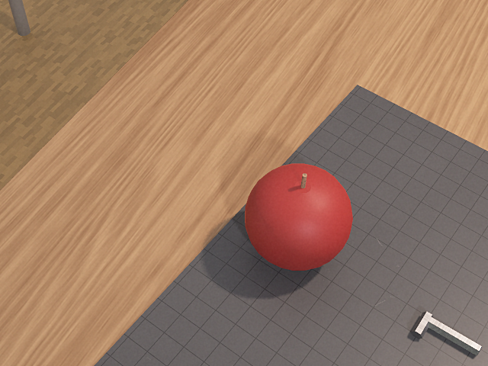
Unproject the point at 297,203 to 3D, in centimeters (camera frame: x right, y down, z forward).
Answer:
(2.9, 1.1, 38.3)

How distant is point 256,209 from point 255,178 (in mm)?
76

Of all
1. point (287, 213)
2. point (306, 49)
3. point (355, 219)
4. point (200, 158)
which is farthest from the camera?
point (306, 49)

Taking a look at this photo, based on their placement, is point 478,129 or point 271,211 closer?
point 271,211

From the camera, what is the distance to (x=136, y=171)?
46.7 centimetres

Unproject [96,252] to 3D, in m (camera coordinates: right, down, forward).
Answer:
(-0.089, 0.042, 0.428)

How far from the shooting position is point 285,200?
15.15 inches

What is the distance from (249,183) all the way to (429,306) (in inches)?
5.40

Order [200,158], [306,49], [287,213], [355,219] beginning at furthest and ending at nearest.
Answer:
[306,49], [200,158], [355,219], [287,213]

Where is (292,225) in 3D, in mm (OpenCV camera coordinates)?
(26, 23, 381)

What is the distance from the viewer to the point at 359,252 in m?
0.431

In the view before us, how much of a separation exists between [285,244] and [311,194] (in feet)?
0.101

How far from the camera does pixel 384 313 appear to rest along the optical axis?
1.333 feet

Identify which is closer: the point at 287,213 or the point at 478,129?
the point at 287,213

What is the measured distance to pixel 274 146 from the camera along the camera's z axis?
484 millimetres

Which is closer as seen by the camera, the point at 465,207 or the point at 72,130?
the point at 465,207

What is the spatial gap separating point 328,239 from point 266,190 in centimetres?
4.3

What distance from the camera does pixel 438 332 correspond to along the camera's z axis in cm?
39.6

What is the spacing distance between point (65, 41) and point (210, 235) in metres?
1.204

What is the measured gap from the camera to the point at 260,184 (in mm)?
401

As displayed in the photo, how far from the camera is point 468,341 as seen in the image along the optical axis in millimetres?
391

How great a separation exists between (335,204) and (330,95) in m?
0.149

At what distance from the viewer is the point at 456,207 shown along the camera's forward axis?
45.5cm
